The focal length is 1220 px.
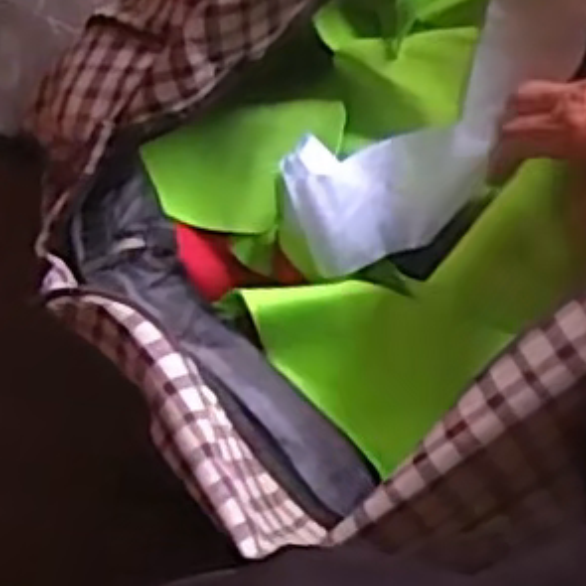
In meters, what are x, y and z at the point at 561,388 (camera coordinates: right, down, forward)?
(0.103, 0.036, 0.471)

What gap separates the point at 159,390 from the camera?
1.735ft

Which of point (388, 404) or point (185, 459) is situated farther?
point (388, 404)

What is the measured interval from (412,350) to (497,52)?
0.17 meters

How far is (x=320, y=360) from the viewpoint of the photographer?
0.65m

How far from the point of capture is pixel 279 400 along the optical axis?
0.61 m

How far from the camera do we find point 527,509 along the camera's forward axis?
1.691 ft

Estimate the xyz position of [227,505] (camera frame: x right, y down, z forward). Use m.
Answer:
(-0.027, 0.088, 0.507)

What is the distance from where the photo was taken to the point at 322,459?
60.5 cm

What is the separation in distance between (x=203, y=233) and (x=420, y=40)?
161 mm

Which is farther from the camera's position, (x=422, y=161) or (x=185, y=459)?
(x=422, y=161)

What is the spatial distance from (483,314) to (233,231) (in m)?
0.15

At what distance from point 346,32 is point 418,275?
0.459 ft

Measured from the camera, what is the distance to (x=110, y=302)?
544 millimetres

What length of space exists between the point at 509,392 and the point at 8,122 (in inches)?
15.59

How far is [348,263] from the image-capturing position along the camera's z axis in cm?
65.3

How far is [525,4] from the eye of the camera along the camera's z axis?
639mm

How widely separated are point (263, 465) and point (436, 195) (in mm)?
173

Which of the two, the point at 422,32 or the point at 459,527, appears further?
the point at 422,32

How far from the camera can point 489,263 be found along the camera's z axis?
0.65m

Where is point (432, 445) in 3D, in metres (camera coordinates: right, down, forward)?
(0.054, 0.060, 0.482)
